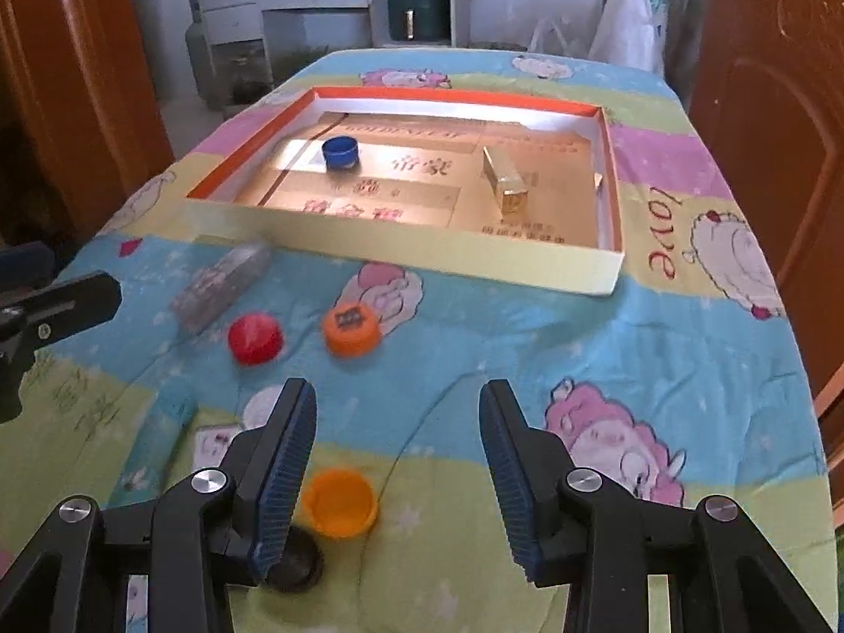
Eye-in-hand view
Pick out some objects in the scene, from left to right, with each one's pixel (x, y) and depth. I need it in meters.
1. clear plastic bottle: [212, 290], 0.267 m
2. red bottle cap: [253, 339], 0.242 m
3. orange bottle cap: [338, 503], 0.173 m
4. blue bottle cap: [339, 152], 0.387 m
5. orange bottle cap: [349, 330], 0.241 m
6. gold small box: [508, 187], 0.319 m

